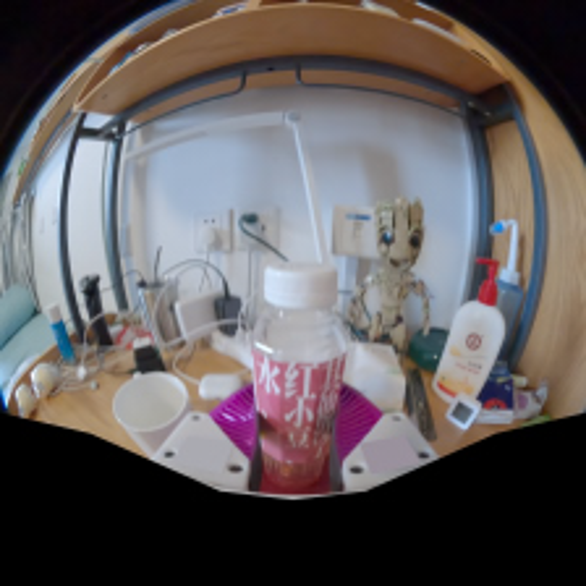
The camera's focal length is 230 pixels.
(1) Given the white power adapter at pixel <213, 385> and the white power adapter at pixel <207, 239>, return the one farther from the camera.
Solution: The white power adapter at pixel <207, 239>.
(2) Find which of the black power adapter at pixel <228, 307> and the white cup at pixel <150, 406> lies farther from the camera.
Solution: The black power adapter.
